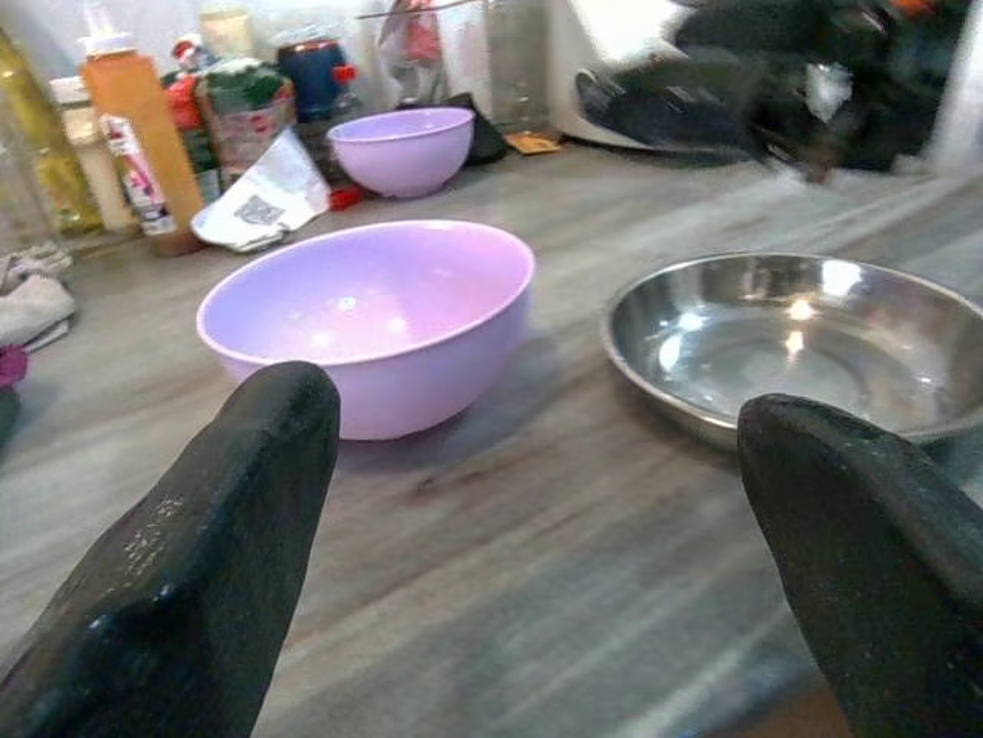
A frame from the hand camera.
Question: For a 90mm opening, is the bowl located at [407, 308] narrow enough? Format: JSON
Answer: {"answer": false}

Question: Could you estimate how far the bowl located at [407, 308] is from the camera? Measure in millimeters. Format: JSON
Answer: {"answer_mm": 329}

